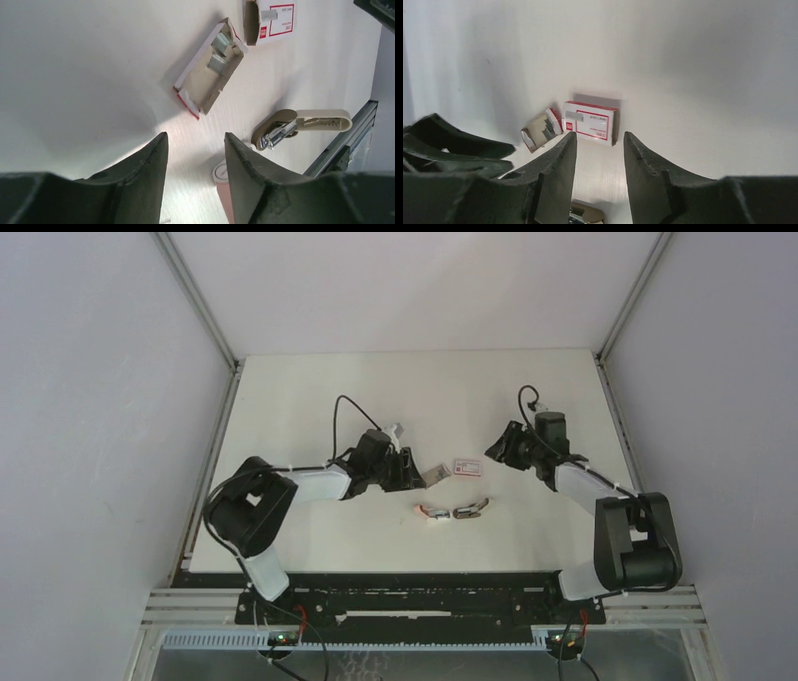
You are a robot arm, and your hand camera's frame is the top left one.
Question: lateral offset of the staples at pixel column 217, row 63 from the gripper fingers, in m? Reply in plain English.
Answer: Lining my fingers up with the staples at pixel column 217, row 63 takes a sideways move of 0.018 meters to the right.

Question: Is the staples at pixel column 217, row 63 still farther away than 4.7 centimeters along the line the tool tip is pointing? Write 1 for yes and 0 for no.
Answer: 1

